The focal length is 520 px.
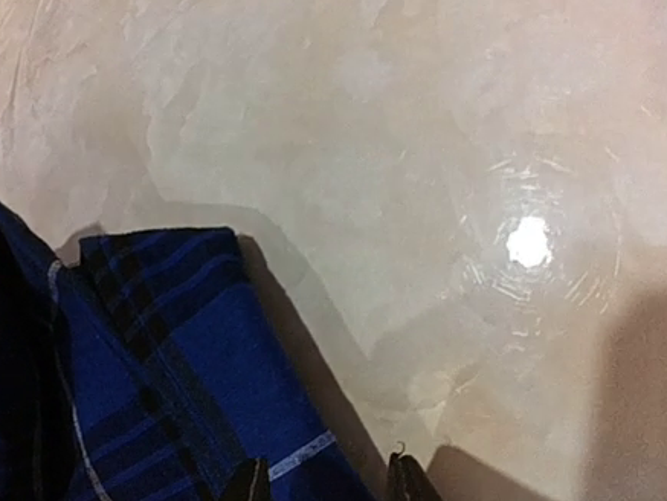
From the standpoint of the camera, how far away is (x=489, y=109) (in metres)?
0.117

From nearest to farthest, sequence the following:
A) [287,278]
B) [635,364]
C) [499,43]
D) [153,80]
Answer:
[635,364] → [499,43] → [287,278] → [153,80]

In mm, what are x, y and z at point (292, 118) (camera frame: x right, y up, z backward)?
(-12, 37, -144)

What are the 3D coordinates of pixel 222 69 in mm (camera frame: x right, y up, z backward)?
(-36, 59, -161)

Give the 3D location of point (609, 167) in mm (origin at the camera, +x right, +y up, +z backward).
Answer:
(60, 17, -102)

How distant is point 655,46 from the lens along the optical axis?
0.098m

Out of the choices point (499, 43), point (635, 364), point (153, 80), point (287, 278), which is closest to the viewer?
point (635, 364)

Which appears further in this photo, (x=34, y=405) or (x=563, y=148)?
(x=34, y=405)

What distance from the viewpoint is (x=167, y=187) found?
0.542 ft

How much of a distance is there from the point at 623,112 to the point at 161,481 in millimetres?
154

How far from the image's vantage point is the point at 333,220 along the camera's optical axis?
0.438ft

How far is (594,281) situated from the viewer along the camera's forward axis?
10.1 cm

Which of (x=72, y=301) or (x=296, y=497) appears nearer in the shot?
(x=296, y=497)

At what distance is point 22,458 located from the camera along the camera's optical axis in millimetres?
148

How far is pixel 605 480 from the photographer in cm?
9.4

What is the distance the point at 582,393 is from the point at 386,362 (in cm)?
4.6

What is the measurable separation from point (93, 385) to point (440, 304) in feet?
0.361

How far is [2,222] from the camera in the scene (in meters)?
0.141

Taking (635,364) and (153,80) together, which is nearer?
(635,364)

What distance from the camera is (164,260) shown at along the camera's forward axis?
0.446 feet

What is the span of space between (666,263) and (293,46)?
0.383 feet

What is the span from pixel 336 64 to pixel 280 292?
6.5 centimetres

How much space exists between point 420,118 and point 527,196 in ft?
0.110
